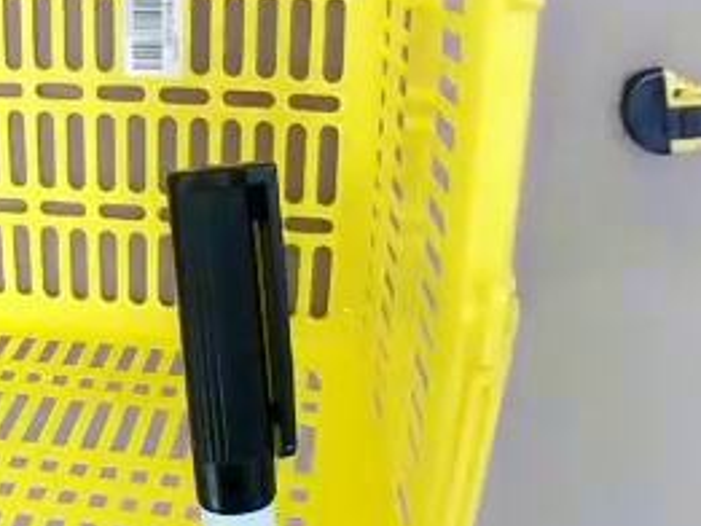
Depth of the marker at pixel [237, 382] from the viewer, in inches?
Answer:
It's roughly 5.0 inches from the lens.
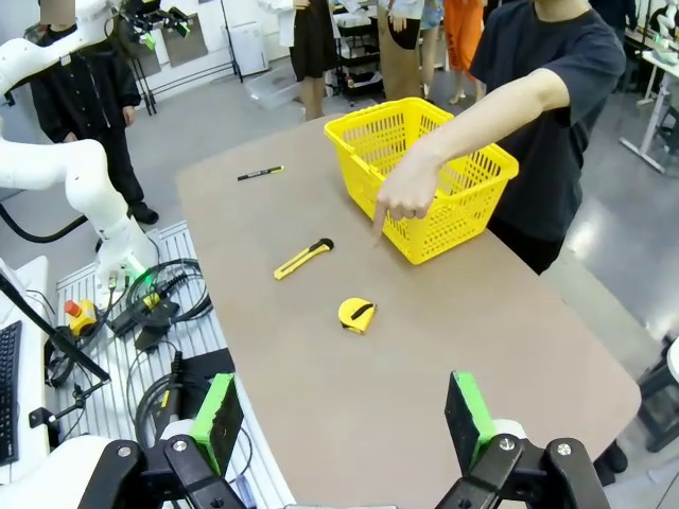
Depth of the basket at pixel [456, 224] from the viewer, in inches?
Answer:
It's roughly 27.3 inches from the lens.
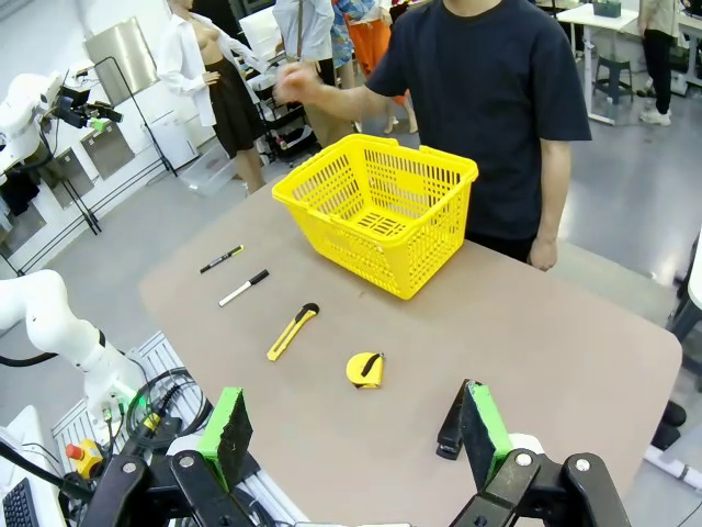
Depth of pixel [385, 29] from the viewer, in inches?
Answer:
It's roughly 99.7 inches from the lens.
